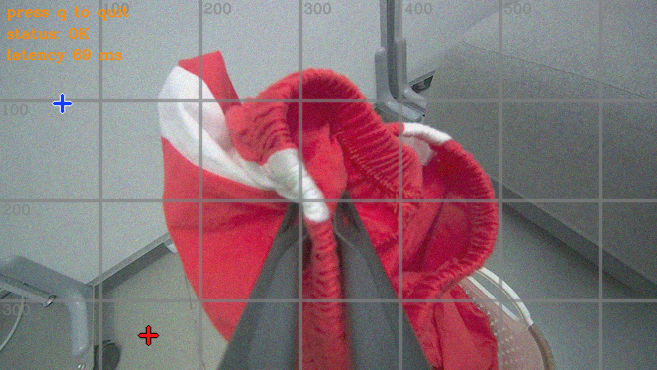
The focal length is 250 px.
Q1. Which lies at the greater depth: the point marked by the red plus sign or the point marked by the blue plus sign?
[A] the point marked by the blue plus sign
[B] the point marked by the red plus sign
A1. B

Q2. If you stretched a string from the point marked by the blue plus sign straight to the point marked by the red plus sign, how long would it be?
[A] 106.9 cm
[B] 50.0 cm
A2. B

